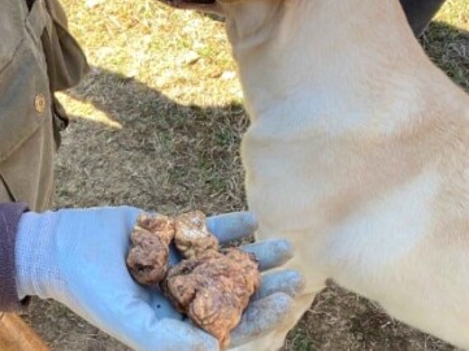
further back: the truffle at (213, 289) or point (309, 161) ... point (309, 161)
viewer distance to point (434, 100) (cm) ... 120.0
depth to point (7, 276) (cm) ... 86.5
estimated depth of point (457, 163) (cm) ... 118.4
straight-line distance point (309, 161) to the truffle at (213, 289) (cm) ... 37.4
